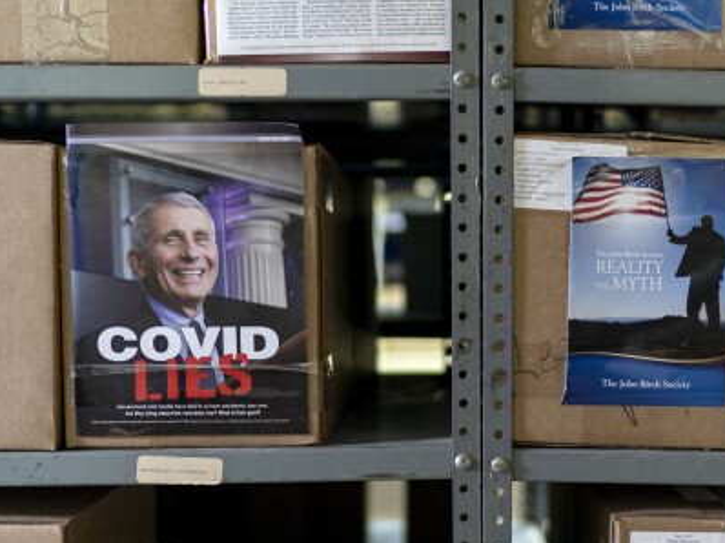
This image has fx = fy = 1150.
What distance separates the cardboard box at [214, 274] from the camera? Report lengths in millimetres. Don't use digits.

One thousand four millimetres.

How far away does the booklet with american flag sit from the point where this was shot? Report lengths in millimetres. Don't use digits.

One thousand thirteen millimetres.

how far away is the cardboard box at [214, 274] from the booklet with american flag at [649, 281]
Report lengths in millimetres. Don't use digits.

Three hundred eighty-one millimetres.

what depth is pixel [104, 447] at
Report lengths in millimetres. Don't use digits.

One thousand fourteen millimetres.

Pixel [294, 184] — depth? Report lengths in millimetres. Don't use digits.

Nine hundred ninety-seven millimetres.

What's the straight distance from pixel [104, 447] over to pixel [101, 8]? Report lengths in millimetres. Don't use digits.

Three hundred eighty millimetres.

